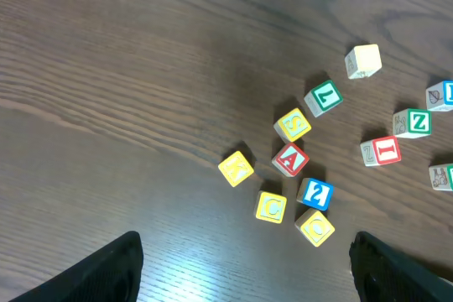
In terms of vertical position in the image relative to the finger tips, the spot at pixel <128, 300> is further down.
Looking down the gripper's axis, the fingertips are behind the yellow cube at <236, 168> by 19 cm.
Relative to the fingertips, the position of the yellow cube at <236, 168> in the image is higher.
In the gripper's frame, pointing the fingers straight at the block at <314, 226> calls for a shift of 8 cm to the right and 14 cm down.
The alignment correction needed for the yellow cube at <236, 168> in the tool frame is 1 cm to the left and 8 cm down.
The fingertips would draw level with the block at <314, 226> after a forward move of 17 cm.
